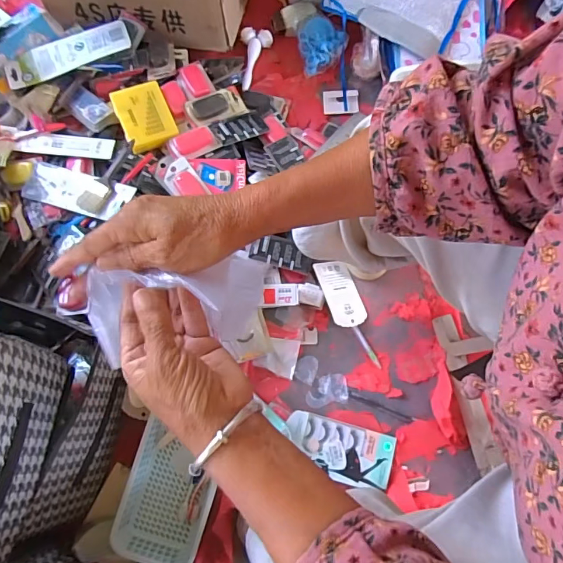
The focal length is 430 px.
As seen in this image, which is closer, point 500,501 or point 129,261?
point 129,261

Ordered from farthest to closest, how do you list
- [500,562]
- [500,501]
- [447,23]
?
[447,23], [500,501], [500,562]

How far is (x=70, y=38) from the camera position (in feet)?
2.633

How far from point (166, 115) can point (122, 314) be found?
1.922 ft

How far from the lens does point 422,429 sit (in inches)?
28.13

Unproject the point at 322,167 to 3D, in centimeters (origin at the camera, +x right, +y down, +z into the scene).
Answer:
(2.8, -8.0, 30.1)

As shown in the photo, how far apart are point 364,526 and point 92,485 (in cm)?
58.5

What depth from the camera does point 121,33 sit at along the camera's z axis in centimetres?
80.1

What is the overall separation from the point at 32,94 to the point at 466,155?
80.6 cm

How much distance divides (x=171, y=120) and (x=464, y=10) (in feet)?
2.035

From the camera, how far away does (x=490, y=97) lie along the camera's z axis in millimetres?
271

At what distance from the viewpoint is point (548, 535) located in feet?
0.743

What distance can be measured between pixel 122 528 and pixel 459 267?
610 millimetres

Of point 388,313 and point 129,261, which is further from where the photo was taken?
point 388,313

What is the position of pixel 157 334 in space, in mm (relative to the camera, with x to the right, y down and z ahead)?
(-79, 34, 275)

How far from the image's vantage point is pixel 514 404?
262 mm

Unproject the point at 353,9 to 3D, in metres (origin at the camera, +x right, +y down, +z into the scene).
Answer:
(0.139, -0.528, 0.834)

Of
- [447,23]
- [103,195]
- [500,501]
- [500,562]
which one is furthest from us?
[447,23]

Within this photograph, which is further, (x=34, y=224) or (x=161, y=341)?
(x=34, y=224)

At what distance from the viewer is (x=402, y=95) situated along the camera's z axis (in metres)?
0.297

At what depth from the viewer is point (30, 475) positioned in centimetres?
52.3

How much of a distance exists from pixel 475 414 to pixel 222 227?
0.592 meters

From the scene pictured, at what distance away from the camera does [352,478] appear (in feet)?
2.276
